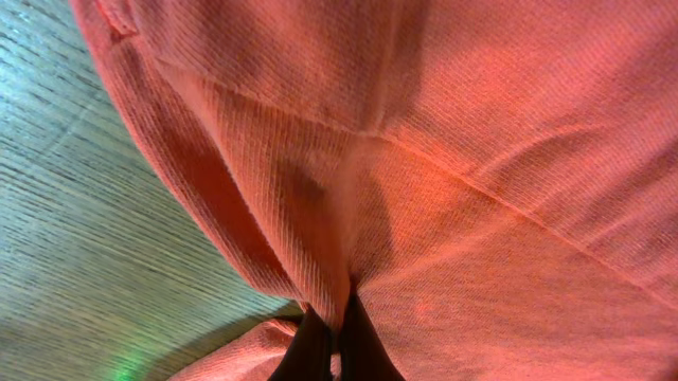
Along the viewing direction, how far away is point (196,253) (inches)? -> about 3.4 in
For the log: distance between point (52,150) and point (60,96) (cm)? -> about 1.3 cm
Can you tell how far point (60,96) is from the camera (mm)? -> about 68 mm
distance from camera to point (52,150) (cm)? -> about 7.2 cm
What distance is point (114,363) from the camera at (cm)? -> about 10.4 cm
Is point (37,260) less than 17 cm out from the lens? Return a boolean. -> true
